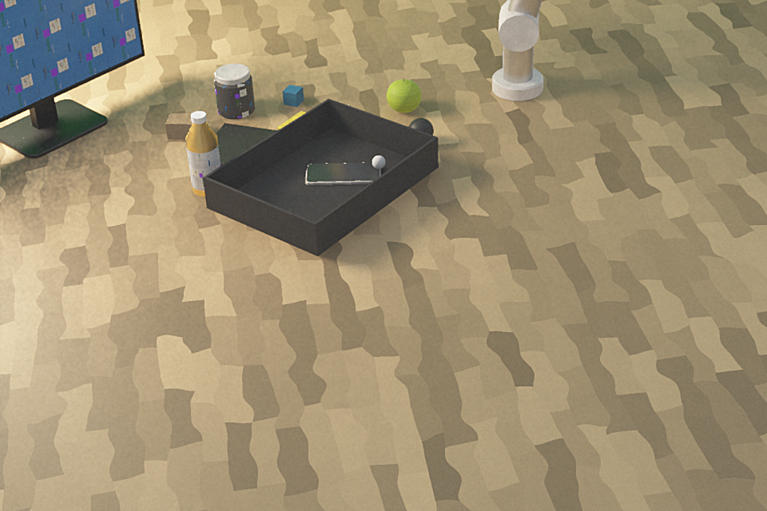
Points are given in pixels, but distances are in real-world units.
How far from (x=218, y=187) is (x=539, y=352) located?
0.769m

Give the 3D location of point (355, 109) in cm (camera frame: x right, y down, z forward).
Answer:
(-6.2, -31.9, 296.3)

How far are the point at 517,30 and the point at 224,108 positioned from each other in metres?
0.682

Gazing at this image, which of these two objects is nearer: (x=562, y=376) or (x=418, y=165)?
(x=562, y=376)

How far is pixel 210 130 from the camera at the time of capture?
277.6cm

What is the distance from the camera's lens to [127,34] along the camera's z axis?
10.336ft

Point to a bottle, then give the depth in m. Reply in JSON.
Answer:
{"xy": [201, 151], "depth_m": 2.772}

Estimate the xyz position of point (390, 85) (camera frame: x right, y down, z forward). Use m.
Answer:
(0.015, -0.385, 3.076)

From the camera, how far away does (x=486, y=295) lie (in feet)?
8.277

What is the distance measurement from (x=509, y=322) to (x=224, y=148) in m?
0.837

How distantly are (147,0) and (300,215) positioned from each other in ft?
3.850

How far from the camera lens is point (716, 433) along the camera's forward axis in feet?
7.212

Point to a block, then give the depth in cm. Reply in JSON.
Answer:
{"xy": [293, 96], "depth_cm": 312.1}

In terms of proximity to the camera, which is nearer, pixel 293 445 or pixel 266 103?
pixel 293 445

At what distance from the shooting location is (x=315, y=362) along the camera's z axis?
2.381 metres

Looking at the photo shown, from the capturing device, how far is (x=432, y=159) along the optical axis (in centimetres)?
286.6

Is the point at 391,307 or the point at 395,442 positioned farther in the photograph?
the point at 391,307

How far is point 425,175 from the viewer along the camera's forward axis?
2.864m

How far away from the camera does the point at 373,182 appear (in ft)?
8.914
